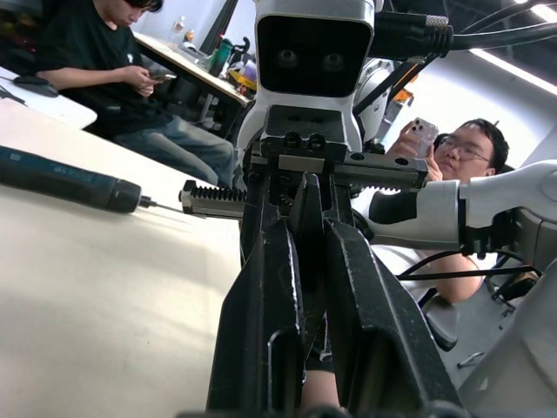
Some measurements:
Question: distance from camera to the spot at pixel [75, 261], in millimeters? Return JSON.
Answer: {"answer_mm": 320}

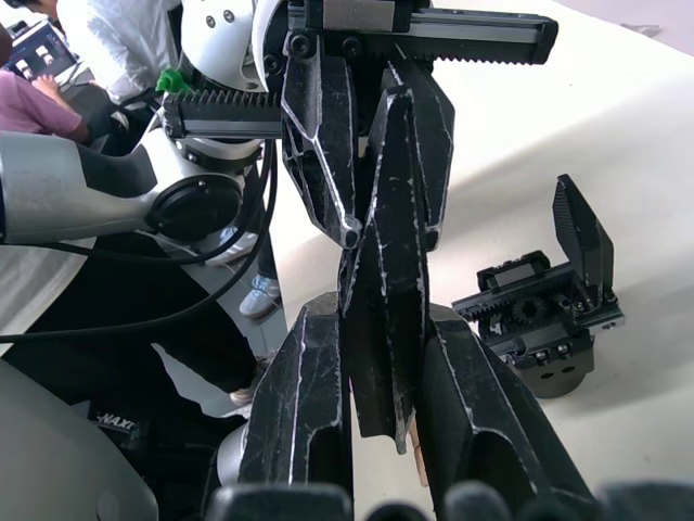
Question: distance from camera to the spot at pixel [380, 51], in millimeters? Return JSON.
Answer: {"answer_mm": 115}

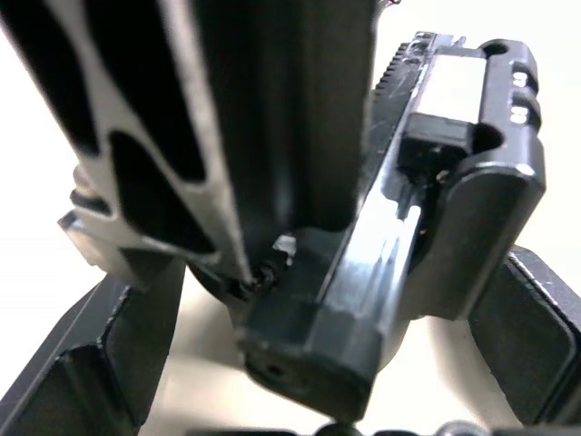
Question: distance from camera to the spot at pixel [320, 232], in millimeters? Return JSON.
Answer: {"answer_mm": 56}

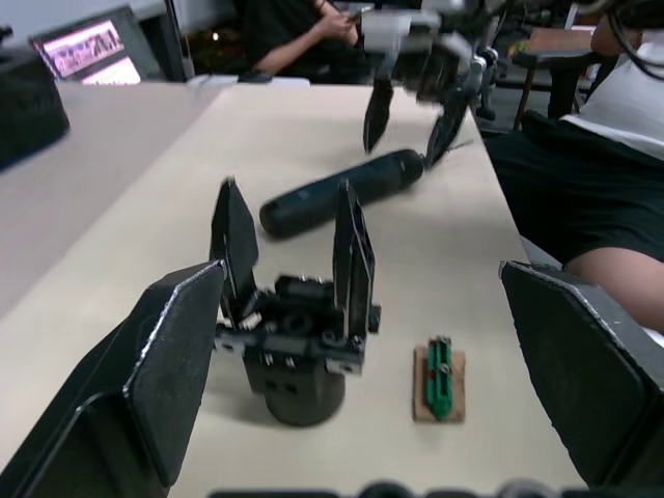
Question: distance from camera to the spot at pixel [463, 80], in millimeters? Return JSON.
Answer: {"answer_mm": 334}

